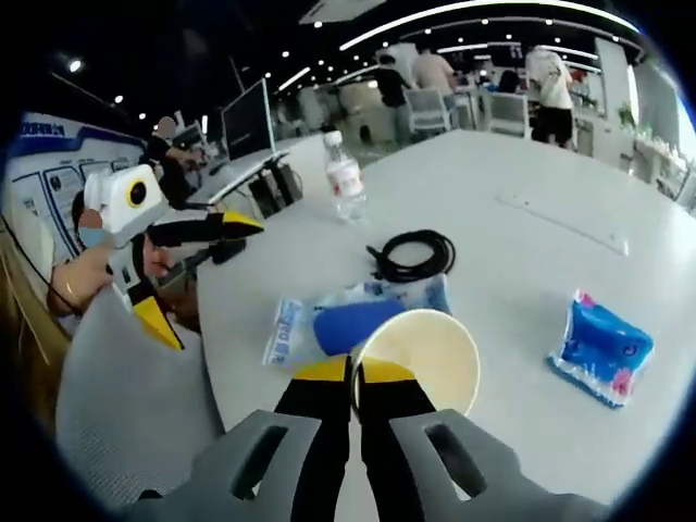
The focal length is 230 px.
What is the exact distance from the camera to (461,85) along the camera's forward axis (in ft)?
7.51

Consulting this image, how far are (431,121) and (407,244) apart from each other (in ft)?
8.30

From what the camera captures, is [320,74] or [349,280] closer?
[349,280]

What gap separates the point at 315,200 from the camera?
0.59 metres

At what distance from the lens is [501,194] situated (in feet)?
1.28

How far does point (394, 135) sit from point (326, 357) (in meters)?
4.07

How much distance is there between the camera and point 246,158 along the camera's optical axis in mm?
653

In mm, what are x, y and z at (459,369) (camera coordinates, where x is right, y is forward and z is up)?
(66, 120, -70)

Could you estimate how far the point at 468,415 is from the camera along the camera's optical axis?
145mm

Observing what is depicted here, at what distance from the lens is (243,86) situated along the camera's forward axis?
0.58m

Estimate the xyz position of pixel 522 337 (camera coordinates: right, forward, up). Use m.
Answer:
(0.176, 0.180, -0.084)

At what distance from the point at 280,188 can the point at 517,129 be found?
7.112 ft

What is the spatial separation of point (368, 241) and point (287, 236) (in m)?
0.19

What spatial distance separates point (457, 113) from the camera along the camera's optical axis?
8.363 ft

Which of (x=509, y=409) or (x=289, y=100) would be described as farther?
(x=289, y=100)

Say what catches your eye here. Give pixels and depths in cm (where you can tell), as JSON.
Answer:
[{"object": "table", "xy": [522, 163], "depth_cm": 48.2}, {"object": "shiny blue plastic-wrapped tissue pack", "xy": [601, 348]}, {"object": "matt paper cup", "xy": [424, 353], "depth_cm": 13.2}]

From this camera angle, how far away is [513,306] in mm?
212

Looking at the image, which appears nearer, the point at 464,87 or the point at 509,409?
the point at 509,409
